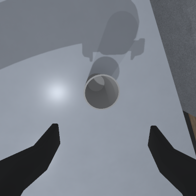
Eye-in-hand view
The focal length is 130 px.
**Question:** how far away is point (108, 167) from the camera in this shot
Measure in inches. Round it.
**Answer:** It's roughly 18 inches from the lens.

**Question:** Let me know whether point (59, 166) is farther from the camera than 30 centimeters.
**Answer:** Yes.

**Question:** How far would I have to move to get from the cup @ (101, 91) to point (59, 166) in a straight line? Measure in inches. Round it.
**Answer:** roughly 11 inches

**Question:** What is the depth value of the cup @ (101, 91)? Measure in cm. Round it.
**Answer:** It's about 35 centimeters away.

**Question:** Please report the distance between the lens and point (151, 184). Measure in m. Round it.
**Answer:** It's about 0.50 meters away.

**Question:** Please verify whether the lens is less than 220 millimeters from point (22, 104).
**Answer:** No.

